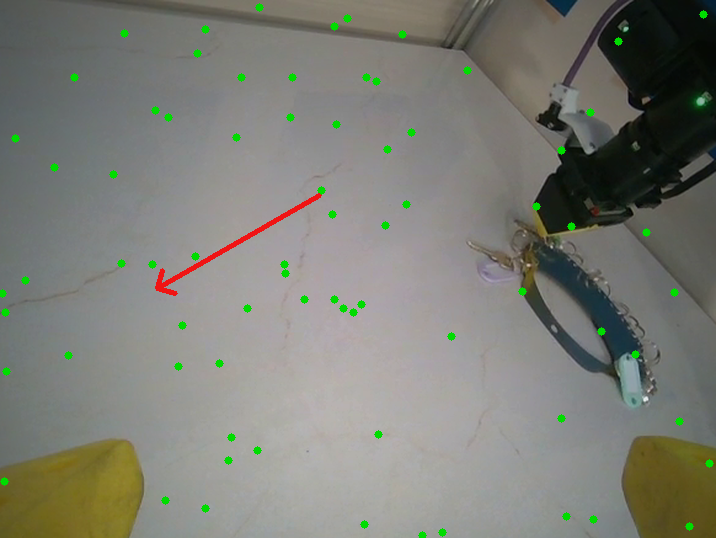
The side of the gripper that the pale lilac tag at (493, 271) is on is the right.
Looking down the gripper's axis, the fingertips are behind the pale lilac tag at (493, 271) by 357 mm.
